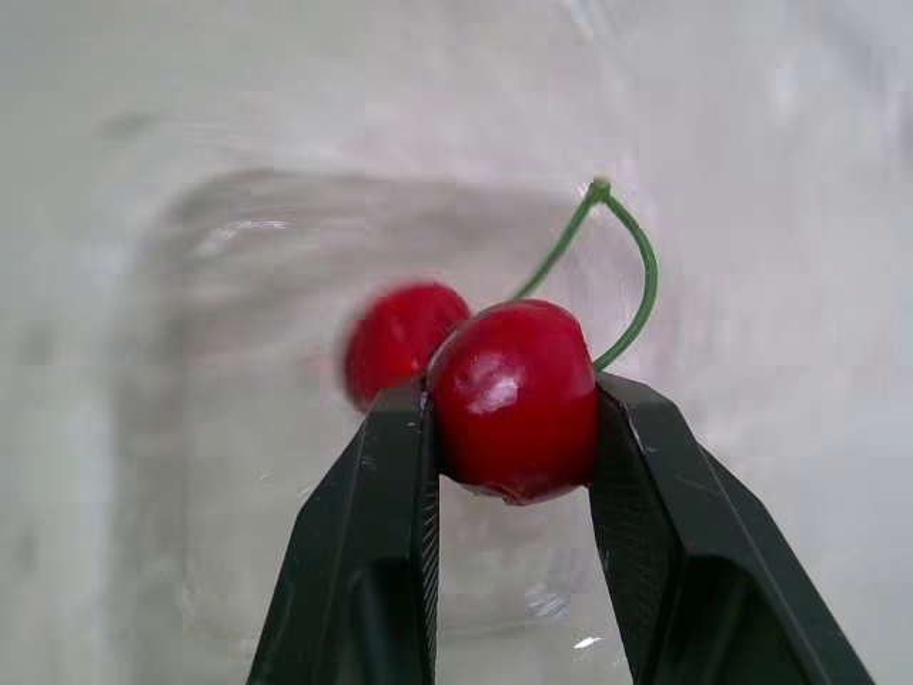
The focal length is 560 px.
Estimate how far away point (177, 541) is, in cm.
12.9
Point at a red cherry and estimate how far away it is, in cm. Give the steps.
Pixel: (511, 381)
Edge pixels: (498, 305), (532, 501)
Apparent size = sqrt((532 - 498)^2 + (501 - 305)^2) = 199 px
Real size: about 3.0 cm
Distance from the camera = focal length * real size / apparent size = 560 * 3.0 / 199 = 8.4 cm
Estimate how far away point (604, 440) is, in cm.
8.1
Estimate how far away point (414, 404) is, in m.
0.08
